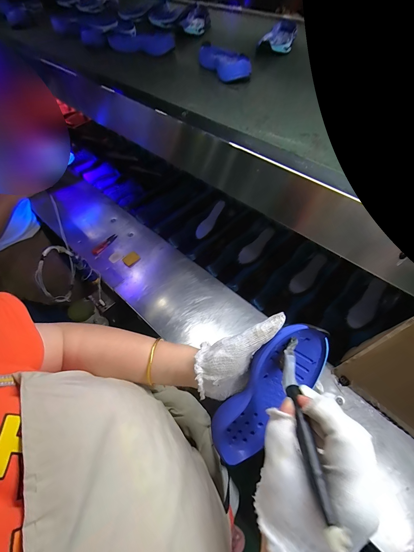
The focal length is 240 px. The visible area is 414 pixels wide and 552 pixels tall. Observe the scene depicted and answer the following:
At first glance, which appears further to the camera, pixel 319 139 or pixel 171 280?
pixel 171 280

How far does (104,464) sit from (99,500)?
2.0 cm

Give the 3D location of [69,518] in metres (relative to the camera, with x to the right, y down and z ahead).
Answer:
(-0.080, 0.141, 0.138)

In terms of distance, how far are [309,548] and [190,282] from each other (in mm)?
612

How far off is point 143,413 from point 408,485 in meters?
0.584

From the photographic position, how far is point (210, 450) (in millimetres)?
380

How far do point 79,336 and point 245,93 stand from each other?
0.567 meters

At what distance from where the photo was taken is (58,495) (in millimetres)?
142

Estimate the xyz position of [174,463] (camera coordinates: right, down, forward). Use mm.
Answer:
(-31, 180, 228)

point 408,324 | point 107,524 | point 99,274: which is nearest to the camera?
point 107,524

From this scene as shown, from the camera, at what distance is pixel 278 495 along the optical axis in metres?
0.181

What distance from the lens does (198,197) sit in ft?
3.382

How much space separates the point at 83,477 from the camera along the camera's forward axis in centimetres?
15.8

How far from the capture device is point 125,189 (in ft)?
3.497

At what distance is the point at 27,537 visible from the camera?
0.408ft

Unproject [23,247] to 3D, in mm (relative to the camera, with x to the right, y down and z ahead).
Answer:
(-713, -111, 923)

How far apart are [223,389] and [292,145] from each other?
0.380 metres

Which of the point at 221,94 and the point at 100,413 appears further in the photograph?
the point at 221,94

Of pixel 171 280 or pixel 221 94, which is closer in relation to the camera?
pixel 221 94

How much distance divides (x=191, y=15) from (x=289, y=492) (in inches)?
47.15

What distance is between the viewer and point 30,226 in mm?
946

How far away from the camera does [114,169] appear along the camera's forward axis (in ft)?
3.682

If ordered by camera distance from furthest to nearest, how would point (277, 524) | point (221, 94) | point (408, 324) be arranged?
point (221, 94) → point (408, 324) → point (277, 524)
